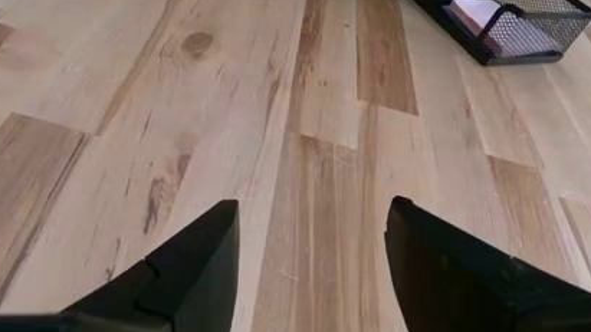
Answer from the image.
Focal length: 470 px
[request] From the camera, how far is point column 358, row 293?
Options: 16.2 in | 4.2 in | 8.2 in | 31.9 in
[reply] 8.2 in
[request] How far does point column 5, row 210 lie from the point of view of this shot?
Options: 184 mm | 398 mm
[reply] 184 mm
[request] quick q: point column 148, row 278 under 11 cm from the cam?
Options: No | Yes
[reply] Yes
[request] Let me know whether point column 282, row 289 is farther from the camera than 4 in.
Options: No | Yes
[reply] Yes
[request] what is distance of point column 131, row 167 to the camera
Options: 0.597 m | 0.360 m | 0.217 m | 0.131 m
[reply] 0.217 m
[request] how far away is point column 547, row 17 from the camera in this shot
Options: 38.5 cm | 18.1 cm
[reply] 38.5 cm
